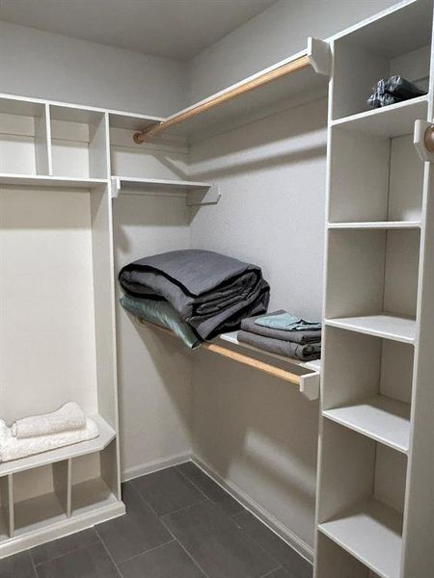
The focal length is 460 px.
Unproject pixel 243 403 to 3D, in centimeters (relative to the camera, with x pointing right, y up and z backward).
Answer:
(14, -61, -244)

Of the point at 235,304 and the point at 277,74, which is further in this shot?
the point at 235,304

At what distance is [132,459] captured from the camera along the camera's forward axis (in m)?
2.79

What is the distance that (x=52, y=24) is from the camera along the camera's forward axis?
2213mm

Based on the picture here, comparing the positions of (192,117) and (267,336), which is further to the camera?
(192,117)

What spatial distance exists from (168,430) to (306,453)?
1125 millimetres

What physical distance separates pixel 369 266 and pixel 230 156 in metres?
1.10

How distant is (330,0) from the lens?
5.81 ft

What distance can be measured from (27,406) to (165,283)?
41.8 inches

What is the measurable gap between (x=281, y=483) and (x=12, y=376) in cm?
148

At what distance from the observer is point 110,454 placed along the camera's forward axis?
2516 millimetres

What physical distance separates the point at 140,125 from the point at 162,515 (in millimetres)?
2106

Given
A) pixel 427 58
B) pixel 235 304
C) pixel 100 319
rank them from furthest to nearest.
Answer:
1. pixel 100 319
2. pixel 235 304
3. pixel 427 58

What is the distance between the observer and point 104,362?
2.50m

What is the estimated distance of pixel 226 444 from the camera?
2.62m

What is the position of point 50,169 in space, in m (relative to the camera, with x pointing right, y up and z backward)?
(-0.76, 0.55, -2.10)

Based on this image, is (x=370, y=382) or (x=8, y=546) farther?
(x=8, y=546)

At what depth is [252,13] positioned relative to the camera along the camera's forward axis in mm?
2121

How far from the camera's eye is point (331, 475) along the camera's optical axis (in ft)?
5.25

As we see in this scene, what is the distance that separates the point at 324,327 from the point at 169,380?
5.16ft

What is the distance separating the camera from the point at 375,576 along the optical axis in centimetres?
176

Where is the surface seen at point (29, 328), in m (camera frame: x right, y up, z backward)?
(-0.99, -0.21, -2.42)

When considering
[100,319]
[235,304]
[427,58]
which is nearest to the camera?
[427,58]
